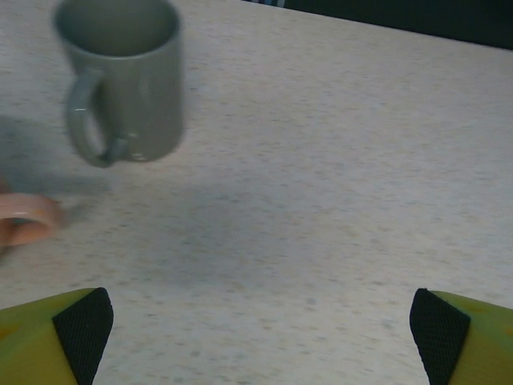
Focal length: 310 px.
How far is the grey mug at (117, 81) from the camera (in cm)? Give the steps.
Actual size ≈ 7.5 cm
Edge pixels: (73, 84), (182, 79)
Apparent size = √((182 − 73)² + (84 − 79)²) = 109 px
Distance = focal length × actual size / apparent size = 310 × 7.5 / 109 = 21.3 cm
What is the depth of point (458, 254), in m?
0.29
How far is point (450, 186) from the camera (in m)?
0.33
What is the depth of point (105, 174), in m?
0.27
